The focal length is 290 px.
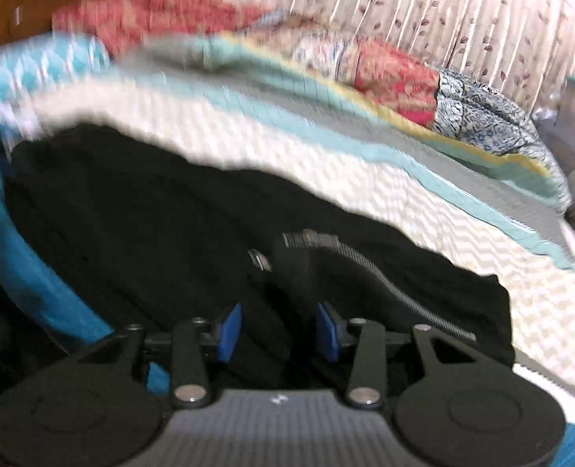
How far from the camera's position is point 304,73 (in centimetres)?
67.8

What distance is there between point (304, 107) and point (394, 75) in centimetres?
26.8

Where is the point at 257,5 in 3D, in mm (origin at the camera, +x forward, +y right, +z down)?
(1158, -140, -1156)

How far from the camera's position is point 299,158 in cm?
50.4

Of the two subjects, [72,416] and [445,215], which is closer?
[72,416]

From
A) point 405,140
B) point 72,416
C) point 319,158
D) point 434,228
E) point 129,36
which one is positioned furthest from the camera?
point 129,36

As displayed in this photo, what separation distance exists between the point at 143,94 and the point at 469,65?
134.7cm

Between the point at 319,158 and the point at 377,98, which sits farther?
the point at 377,98

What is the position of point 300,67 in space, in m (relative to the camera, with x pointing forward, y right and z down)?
(0.695, 0.036, -0.442)

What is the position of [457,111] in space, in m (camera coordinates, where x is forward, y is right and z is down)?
(0.662, 0.468, -0.334)

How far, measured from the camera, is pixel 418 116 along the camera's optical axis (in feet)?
2.192

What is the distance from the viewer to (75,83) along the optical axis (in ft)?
2.009

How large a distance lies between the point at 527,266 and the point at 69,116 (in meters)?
0.965

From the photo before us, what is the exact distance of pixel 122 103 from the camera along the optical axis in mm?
565

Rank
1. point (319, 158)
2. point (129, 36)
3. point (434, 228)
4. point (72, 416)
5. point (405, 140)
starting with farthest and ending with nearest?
1. point (129, 36)
2. point (405, 140)
3. point (319, 158)
4. point (434, 228)
5. point (72, 416)

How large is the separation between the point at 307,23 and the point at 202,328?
45.27 inches

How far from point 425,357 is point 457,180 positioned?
634mm

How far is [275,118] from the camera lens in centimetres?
61.6

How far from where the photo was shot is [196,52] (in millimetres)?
764

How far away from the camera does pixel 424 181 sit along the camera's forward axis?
534 millimetres

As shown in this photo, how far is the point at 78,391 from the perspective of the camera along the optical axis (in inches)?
1.82

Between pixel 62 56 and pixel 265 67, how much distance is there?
652 mm
